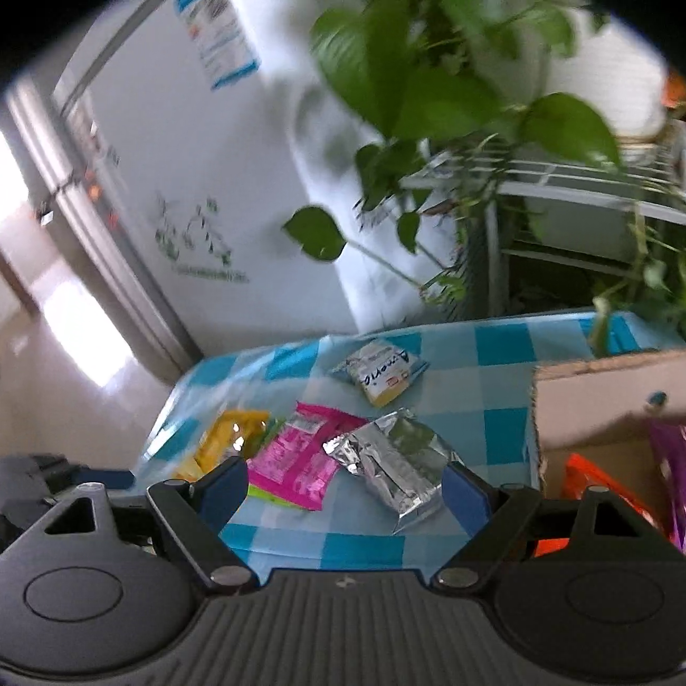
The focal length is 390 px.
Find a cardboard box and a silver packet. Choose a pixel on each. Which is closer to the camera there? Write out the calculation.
Cardboard box: at (590, 408), depth ≈ 21.3 cm
Silver packet: at (399, 456), depth ≈ 25.6 cm
Depths: 21.3 < 25.6
Closer to the camera: cardboard box
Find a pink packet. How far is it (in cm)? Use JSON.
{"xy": [291, 467], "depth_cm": 28.0}
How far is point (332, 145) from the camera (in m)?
0.313
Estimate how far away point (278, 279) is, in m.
0.436
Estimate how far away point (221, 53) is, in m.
0.235
